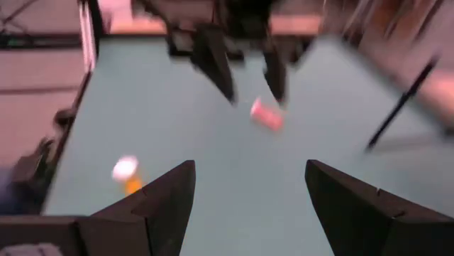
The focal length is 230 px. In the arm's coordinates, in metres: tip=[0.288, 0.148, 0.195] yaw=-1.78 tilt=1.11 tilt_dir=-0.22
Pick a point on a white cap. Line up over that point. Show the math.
White cap: pixel (125, 168)
Spot straight below the gripper: below the image
Offset right in the image ≈ -0.134 m
Offset up in the image ≈ 0.094 m
Image right, in the arm's axes = (cos(yaw), sin(yaw)) = (cos(-1.78), sin(-1.78)) = (-0.208, -0.978)
Image up, in the arm's axes = (-sin(yaw), cos(yaw)) = (0.978, -0.208)
Move = offset right × image right + offset up × image up = -0.134 × (-0.208, -0.978) + 0.094 × (0.978, -0.208) = (0.120, 0.112) m
New position = tip + move = (0.288, 0.148) + (0.120, 0.112) = (0.408, 0.260) m
Length of the move = √(0.120² + 0.112²) = 0.164 m
Lined up before moving (within 0.02 m)? 0.164 ≥ 0.02, so no
